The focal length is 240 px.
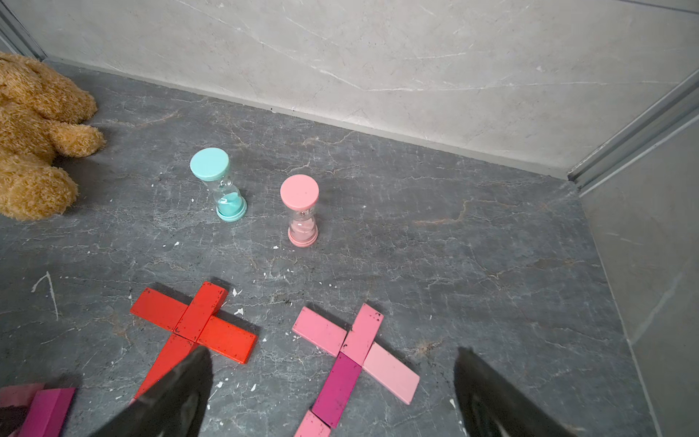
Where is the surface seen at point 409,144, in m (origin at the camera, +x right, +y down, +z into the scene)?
(0.139, -0.134, 0.467)

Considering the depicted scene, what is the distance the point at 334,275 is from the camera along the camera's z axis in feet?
1.09

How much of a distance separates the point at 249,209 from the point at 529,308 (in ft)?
1.36

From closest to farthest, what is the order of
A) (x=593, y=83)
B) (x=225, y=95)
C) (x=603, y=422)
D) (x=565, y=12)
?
(x=603, y=422), (x=565, y=12), (x=593, y=83), (x=225, y=95)

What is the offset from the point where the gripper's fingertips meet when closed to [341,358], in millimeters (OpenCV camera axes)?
(4, 94, 177)

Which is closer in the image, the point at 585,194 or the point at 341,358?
the point at 341,358

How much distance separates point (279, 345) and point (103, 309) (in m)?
0.22

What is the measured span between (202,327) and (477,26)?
51.2cm

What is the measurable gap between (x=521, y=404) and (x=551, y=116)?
0.50m

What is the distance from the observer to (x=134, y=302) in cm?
30.0

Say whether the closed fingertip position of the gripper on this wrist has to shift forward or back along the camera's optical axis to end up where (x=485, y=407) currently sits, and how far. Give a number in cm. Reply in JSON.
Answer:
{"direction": "back", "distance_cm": 1.9}

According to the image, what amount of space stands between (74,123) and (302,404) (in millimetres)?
555

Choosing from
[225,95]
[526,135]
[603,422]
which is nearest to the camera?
[603,422]

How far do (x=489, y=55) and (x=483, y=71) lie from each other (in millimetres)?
22

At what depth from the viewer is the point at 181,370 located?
78 millimetres

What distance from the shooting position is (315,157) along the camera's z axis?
43.2 centimetres

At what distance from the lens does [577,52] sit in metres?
0.34

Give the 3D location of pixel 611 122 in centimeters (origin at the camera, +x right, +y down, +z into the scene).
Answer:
(44.1, -14.5, 39.2)

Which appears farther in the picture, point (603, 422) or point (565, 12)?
point (565, 12)

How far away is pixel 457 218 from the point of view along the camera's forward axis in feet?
1.27

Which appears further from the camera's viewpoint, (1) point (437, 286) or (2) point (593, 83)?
(2) point (593, 83)

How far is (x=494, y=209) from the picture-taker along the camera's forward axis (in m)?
0.40

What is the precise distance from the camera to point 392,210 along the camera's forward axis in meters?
0.39

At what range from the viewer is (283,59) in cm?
43.4

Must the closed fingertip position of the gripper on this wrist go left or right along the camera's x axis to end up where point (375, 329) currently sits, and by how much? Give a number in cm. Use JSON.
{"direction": "right", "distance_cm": 4.5}

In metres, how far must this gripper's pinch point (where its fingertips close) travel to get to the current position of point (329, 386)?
0.20

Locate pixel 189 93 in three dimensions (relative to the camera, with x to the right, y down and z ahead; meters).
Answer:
(-0.294, -0.234, 0.489)
